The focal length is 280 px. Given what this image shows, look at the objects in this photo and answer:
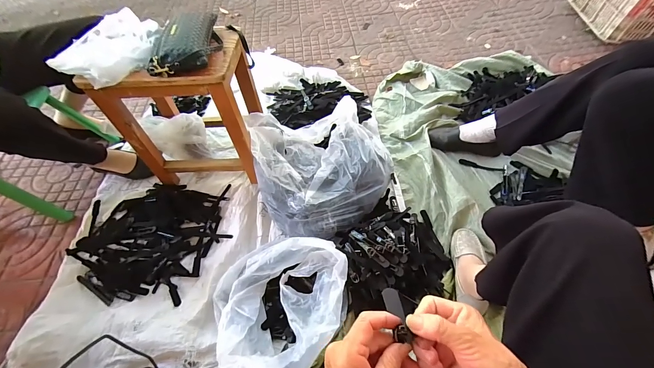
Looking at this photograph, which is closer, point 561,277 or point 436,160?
point 561,277

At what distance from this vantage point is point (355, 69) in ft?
3.981

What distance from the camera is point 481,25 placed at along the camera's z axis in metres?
1.293

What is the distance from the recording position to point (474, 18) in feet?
4.342

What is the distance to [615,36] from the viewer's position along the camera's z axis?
1.070 metres

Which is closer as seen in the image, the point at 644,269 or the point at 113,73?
the point at 644,269

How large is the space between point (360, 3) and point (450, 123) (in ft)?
3.060

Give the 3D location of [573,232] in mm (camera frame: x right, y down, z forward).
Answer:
(280, 55, 324)

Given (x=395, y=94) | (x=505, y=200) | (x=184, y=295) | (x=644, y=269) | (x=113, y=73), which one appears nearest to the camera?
(x=644, y=269)

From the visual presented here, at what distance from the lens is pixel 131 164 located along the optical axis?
2.952 feet

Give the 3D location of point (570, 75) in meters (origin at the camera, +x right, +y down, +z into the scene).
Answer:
(0.539, -0.241, 0.630)

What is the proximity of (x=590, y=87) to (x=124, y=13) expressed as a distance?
3.370 ft

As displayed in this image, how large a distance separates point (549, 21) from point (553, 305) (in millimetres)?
1456

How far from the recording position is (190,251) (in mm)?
765

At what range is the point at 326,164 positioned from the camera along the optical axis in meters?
0.766

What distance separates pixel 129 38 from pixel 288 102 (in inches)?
19.38

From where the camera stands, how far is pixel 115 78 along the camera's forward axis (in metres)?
0.578

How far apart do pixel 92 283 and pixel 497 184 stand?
113.2 cm

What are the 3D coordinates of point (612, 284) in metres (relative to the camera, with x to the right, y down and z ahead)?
(0.304, 0.107, 0.304)

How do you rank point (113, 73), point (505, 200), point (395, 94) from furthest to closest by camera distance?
point (395, 94)
point (505, 200)
point (113, 73)

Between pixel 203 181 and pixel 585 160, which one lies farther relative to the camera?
pixel 203 181

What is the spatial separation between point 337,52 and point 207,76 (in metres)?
0.843

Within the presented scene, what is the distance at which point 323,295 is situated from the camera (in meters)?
0.645
